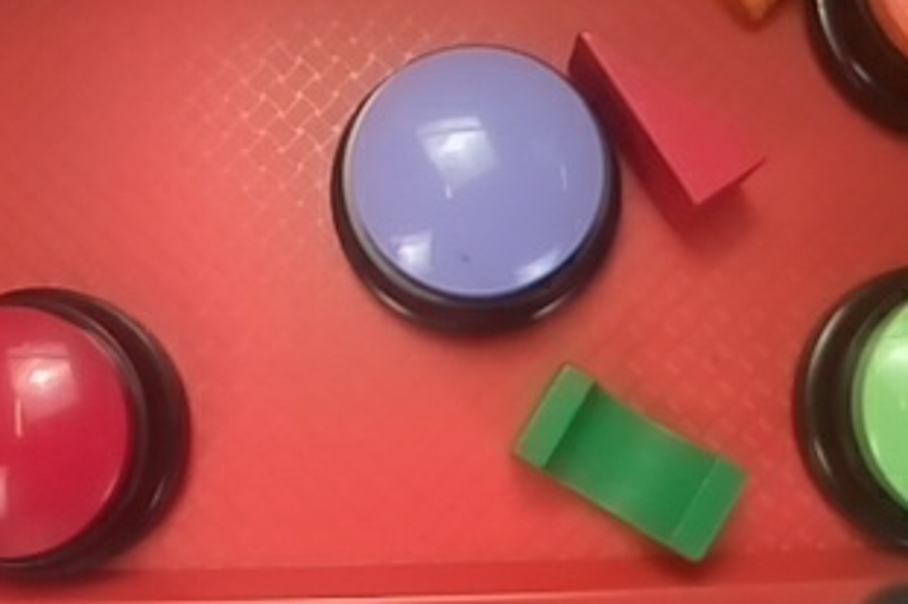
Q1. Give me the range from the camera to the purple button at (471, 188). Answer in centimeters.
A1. 26.8 centimeters

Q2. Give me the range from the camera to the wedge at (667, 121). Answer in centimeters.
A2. 26.8 centimeters

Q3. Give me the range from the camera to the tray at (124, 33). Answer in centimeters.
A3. 30.1 centimeters

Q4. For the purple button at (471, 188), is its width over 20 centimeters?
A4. nope

